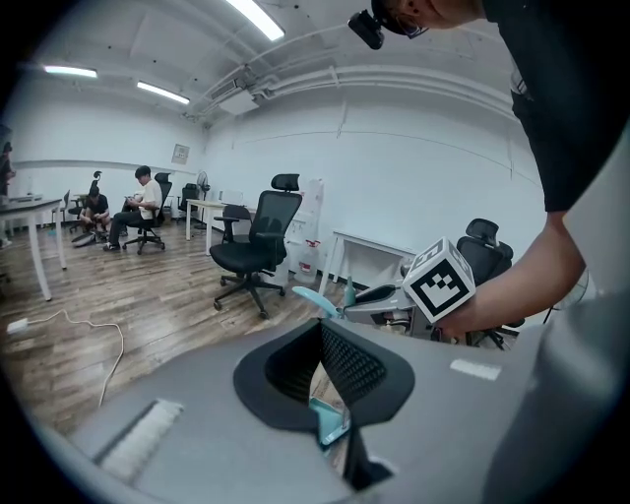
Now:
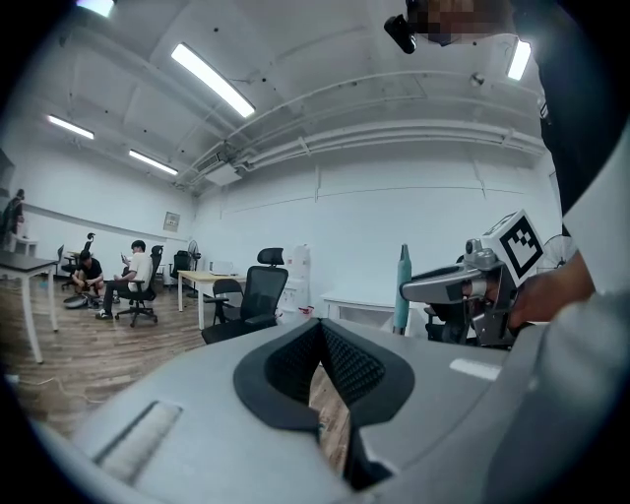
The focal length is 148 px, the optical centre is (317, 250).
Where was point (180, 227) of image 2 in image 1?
[189, 160]
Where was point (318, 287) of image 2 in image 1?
[327, 223]
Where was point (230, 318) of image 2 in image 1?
[239, 242]
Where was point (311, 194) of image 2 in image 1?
[334, 128]
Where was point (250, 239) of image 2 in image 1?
[263, 169]
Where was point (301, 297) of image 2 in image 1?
[309, 231]
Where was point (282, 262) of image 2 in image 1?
[296, 188]
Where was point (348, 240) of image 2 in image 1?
[366, 181]
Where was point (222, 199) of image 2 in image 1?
[236, 129]
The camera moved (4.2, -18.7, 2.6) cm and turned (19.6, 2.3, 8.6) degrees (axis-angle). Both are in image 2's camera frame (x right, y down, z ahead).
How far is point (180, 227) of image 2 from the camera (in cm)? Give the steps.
Match in image 1: (189, 160)
Lens distortion: too large to triangulate
Depth by eye ≈ 350.4 cm
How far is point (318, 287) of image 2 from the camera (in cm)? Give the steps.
Match in image 1: (327, 223)
Lens distortion: small
Without the rotation = (327, 223) rotated by (-19.6, -2.3, -8.6) degrees = (321, 273)
Parallax in y = 273 - 287 = -14 px
Pixels from centre = 273 - 250 = 23 px
Depth = (focal length * move down - pixels from centre * move ahead) / parallax = (148 * (-18.7) - 23 * 2.6) / (-14) = (-2767.6 - 59.8) / (-14) = -2827.4 / (-14) = 202.0 cm
